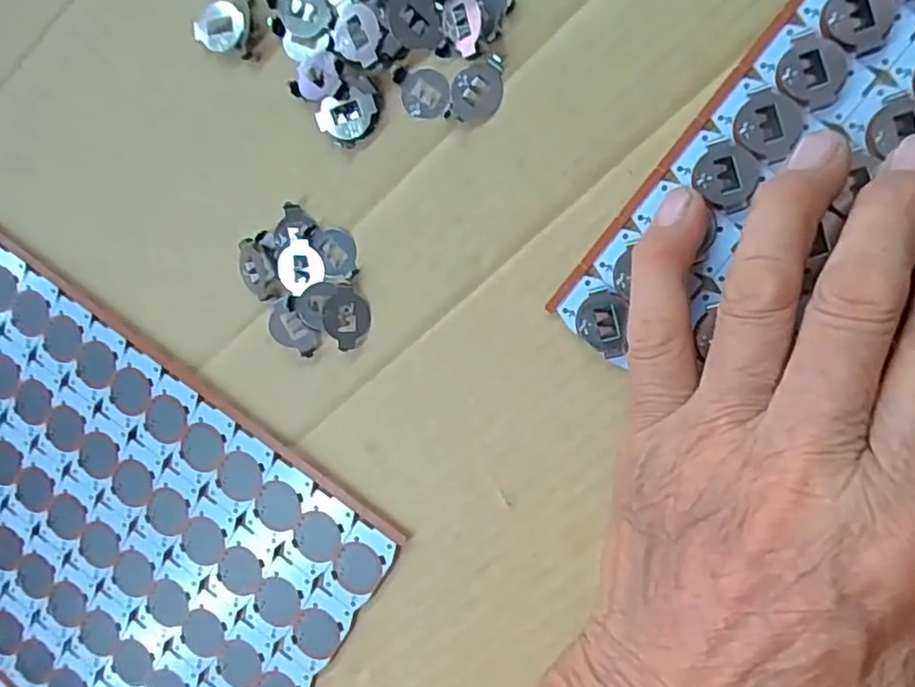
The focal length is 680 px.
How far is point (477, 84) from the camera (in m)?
0.216
